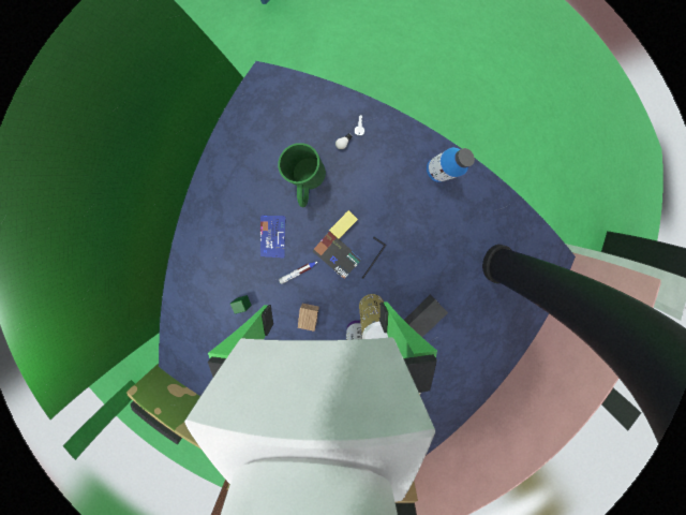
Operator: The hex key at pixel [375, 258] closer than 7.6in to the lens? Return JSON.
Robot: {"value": false}
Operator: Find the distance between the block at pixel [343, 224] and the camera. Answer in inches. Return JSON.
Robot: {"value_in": 16.6}
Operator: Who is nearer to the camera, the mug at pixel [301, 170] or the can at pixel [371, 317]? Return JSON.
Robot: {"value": "can"}
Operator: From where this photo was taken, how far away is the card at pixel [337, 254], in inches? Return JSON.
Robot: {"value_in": 17.9}
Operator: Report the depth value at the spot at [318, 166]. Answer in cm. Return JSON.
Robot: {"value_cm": 33.1}
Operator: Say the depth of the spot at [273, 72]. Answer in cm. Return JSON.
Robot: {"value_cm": 37.8}
